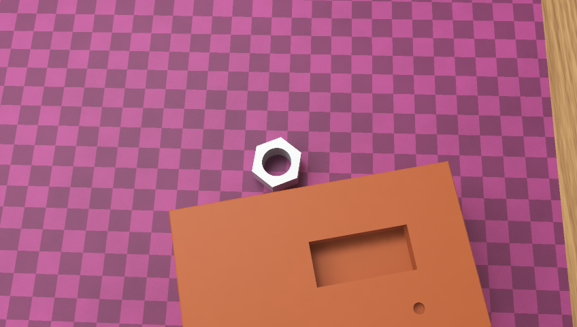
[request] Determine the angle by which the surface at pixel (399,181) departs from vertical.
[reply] 90 deg
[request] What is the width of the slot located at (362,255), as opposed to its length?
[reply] 2 centimeters
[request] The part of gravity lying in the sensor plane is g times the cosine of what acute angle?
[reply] 74 deg
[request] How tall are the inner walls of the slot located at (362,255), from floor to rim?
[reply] 1 centimeter
